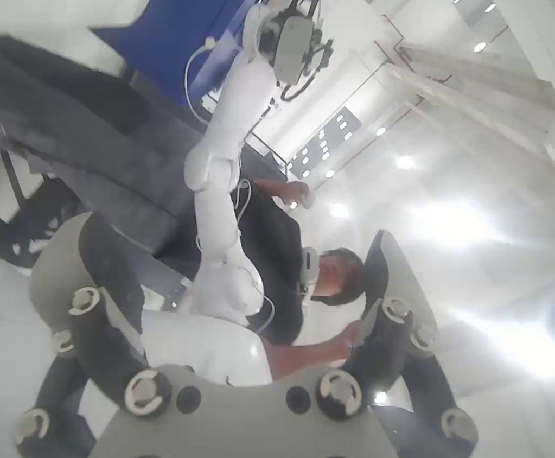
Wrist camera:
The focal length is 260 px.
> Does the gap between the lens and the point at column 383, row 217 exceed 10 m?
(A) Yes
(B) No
(B) No
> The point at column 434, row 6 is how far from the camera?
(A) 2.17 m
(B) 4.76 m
(B) 4.76 m
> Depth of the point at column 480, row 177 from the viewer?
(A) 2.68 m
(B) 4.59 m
(B) 4.59 m
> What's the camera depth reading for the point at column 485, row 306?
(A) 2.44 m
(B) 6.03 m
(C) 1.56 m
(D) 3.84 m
(D) 3.84 m
